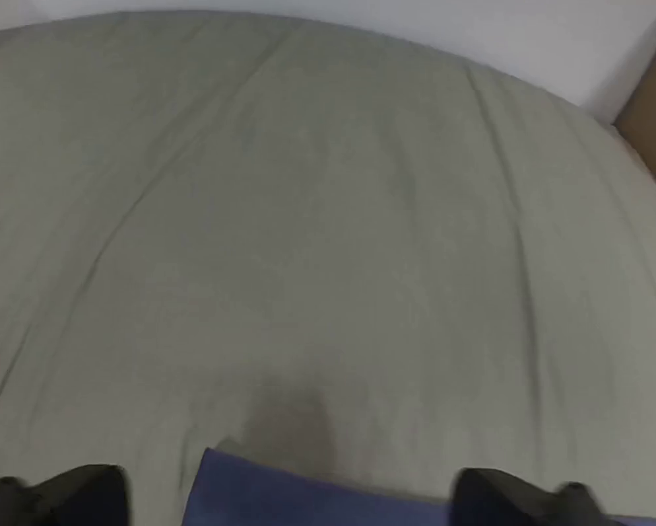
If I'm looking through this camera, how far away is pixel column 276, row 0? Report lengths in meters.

0.564 meters from the camera.

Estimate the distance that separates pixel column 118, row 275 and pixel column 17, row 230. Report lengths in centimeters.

About 8.8 centimeters.

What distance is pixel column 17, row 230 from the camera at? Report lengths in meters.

Its depth is about 0.183 meters.

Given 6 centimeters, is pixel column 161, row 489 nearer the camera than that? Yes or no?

no

